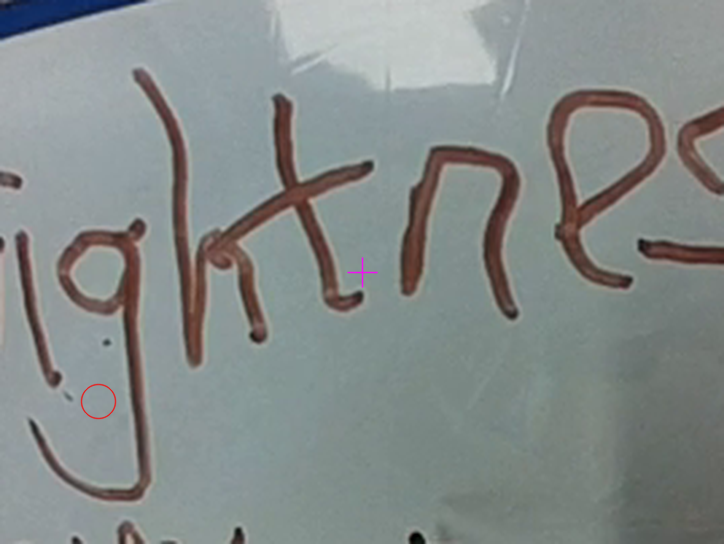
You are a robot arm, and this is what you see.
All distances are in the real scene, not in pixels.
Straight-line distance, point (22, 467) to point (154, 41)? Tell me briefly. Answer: They're about 9 cm apart.
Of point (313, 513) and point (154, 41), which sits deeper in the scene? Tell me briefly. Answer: Farther: point (313, 513)
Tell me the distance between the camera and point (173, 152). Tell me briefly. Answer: 14 cm from the camera.
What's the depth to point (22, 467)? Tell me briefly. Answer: Close to 17 cm.
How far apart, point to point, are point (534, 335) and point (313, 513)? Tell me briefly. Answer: Looks like 5 cm.
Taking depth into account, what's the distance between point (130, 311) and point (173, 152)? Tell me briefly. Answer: The distance is about 3 cm.
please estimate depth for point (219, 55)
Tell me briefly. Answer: Roughly 14 cm from the viewpoint.
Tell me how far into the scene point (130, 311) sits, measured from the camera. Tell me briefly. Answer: Approximately 15 cm.
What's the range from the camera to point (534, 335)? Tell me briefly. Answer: That's 14 cm.
